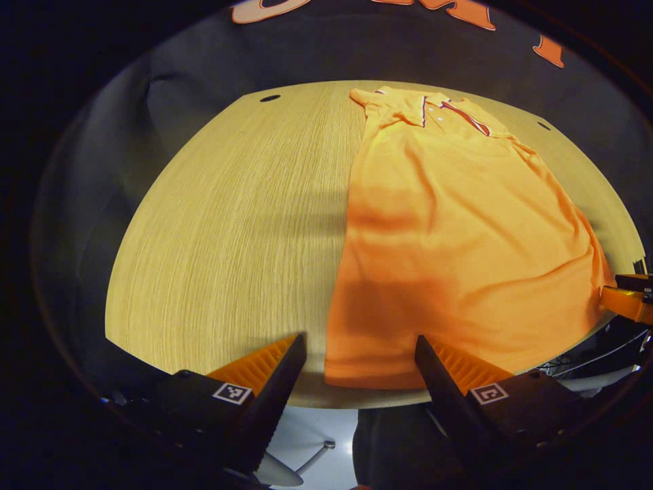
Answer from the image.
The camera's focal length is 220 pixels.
Q: What's the depth of the pale table at (229, 231) in this frame, in mm? Return JSON.
A: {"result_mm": 226}
Q: Is the orange polo shirt at (461, 239) further back in the scene than point (262, 191)? Return JSON.
A: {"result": false}
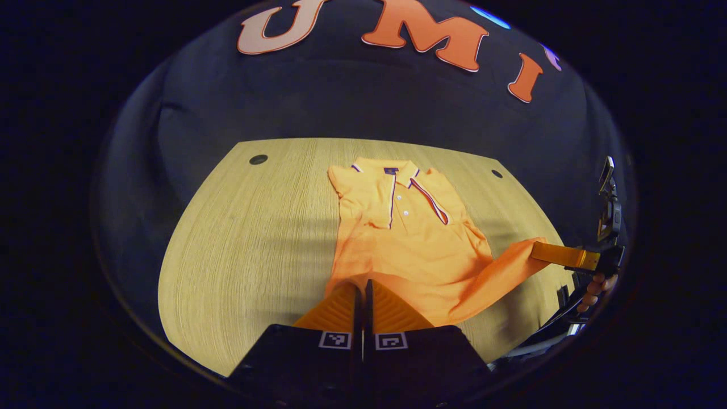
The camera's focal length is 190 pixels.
Q: What's the depth of the wooden table at (255, 227) in this frame, in mm? Return JSON.
A: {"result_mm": 307}
Q: Is point (404, 341) further back in the scene than the orange polo shirt at (397, 227)? Return JSON.
A: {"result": false}
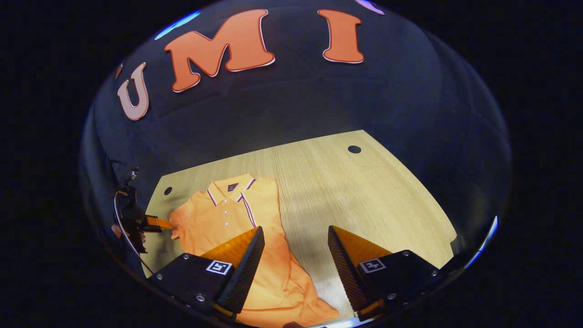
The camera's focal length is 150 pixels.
Q: What's the depth of the pale wooden table at (364, 196) in this frame, in mm? Return JSON.
A: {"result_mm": 360}
